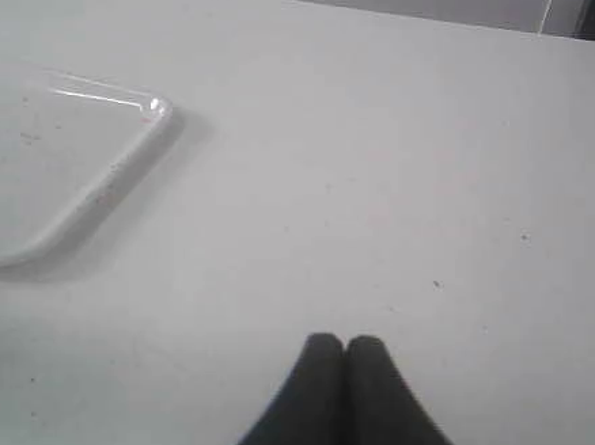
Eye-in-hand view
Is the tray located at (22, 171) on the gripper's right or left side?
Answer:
Left
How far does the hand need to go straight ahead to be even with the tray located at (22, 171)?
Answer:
0.289 metres
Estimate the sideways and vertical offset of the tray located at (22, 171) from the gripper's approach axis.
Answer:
Left: 0.190 metres, then down: 0.050 metres
